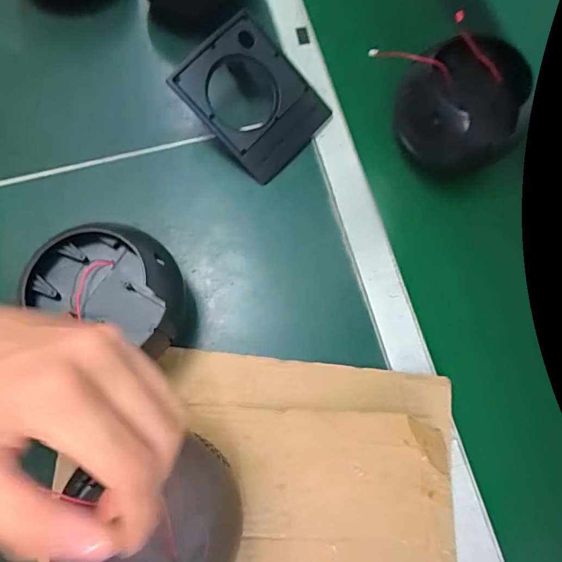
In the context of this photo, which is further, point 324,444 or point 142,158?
point 142,158

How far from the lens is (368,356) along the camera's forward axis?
41.4 cm

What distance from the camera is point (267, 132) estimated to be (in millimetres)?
461

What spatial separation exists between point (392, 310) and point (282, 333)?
4.33 inches

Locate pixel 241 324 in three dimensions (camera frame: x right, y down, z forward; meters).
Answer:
(-0.039, 0.042, 0.426)

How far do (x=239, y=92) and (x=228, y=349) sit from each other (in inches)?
11.49

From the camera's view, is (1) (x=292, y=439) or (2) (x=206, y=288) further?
(2) (x=206, y=288)

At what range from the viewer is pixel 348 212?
0.46 meters

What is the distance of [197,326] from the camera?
425 mm

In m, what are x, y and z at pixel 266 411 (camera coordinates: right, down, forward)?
(-0.013, 0.119, 0.398)

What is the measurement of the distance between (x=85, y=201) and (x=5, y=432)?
0.38m

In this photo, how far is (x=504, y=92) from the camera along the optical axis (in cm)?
40.3

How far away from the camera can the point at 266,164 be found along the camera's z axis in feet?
1.52

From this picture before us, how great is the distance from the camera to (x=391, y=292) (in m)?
0.43

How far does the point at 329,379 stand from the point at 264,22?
0.36 metres

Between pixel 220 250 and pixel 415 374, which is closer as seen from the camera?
pixel 415 374

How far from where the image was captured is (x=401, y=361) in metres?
0.42

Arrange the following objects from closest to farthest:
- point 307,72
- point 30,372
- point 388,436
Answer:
point 30,372, point 388,436, point 307,72

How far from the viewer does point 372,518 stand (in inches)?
14.59

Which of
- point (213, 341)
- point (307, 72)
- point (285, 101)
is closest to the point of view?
point (213, 341)

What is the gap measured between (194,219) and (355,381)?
0.774 ft

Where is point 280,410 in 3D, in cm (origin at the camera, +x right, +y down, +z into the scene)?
(0.0, 11.8, 39.8)
